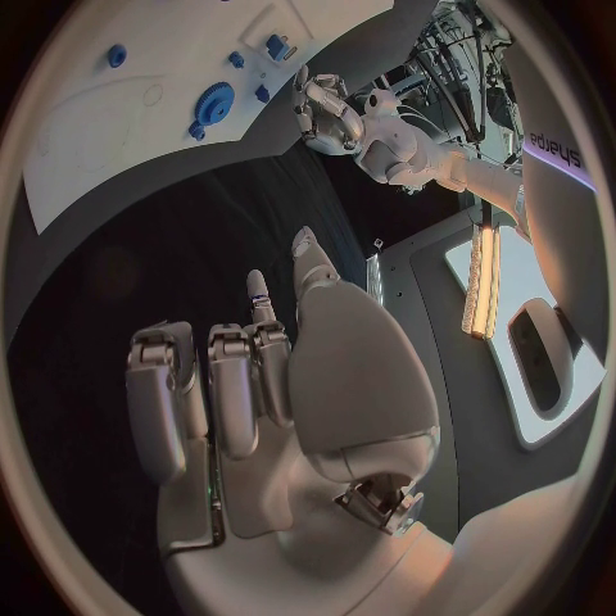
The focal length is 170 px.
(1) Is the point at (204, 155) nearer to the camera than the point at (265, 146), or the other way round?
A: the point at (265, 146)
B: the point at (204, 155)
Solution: B
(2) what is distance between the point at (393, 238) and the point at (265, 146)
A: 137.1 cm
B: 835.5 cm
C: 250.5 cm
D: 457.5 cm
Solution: C
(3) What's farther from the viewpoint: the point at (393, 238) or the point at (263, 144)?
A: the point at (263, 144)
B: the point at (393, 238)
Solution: B
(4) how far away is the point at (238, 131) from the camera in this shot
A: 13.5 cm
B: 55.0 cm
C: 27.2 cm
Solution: C
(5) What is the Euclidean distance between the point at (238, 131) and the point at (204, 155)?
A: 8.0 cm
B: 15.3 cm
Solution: A
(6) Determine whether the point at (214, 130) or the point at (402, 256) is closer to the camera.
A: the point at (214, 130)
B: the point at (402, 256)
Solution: A
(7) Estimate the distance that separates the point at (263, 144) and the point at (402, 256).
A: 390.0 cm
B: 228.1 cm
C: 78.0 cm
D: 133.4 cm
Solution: B
